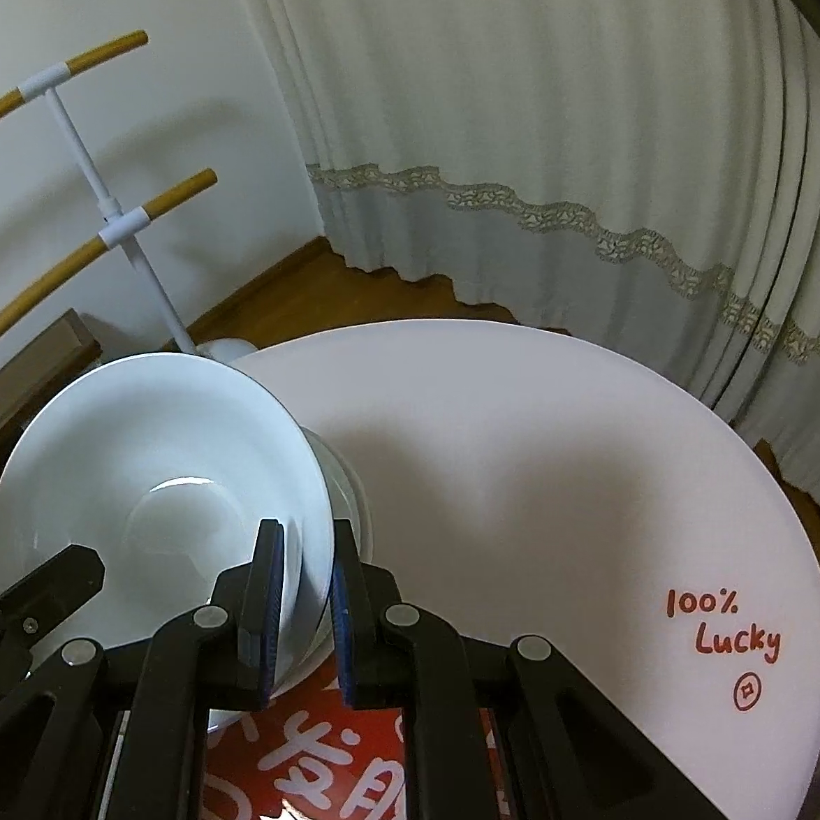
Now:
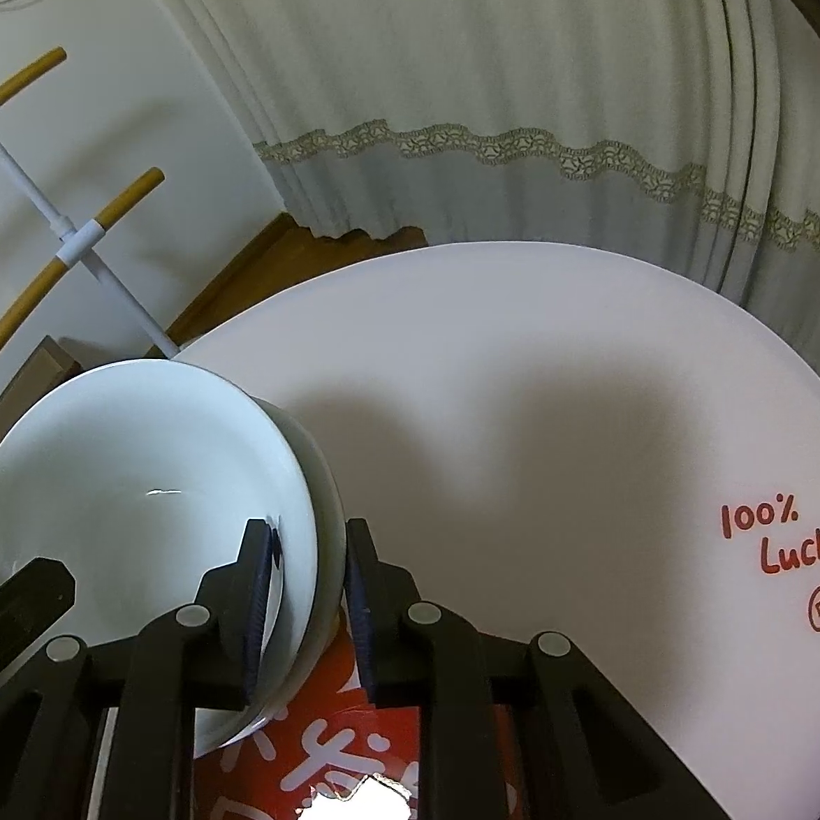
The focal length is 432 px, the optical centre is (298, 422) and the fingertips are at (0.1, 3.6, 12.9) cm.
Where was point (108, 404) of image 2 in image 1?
[143, 392]
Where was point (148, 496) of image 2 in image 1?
[172, 483]
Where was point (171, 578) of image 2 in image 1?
[187, 570]
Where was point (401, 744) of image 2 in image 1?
[372, 741]
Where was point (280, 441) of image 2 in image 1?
[306, 448]
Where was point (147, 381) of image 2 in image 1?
[185, 375]
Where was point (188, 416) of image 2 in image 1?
[220, 413]
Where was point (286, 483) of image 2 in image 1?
[309, 488]
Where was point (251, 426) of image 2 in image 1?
[280, 430]
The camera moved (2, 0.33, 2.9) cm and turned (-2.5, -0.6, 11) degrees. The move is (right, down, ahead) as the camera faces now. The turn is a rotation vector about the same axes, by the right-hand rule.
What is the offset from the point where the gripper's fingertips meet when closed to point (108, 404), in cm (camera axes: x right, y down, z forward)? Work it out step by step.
Match in image 1: (143, 392)
Lens distortion: too large to triangulate
Estimated depth ≈ 15.1 cm
Right of the camera ≈ -7.1 cm
Down from the camera ≈ -0.7 cm
Offset = (right, down, depth) − fingertips = (-7.1, -0.7, 15.1) − (0.1, 3.6, 12.9) = (-7.2, -4.3, 2.2) cm
If I closed now, would that point be between the fingertips? no
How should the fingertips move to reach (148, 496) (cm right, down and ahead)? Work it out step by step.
Match in image 1: (172, 483)
Lens distortion: too large to triangulate
Estimated depth ≈ 16.5 cm
Right of the camera ≈ -6.0 cm
Down from the camera ≈ 3.0 cm
Offset = (right, down, depth) − fingertips = (-6.0, 3.0, 16.5) − (0.1, 3.6, 12.9) = (-6.1, -0.6, 3.6) cm
If I closed now, would that point be between the fingertips? no
